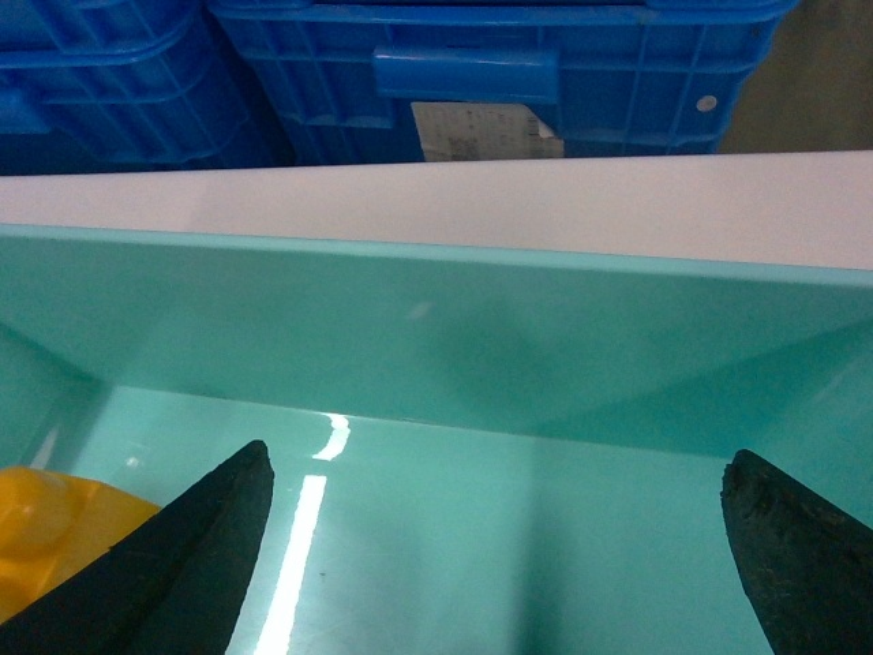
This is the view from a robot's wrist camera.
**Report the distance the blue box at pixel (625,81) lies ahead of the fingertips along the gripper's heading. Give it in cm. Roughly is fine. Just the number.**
25

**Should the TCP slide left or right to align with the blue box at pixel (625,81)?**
right

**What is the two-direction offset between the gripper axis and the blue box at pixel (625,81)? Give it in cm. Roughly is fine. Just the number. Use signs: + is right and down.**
8, -4

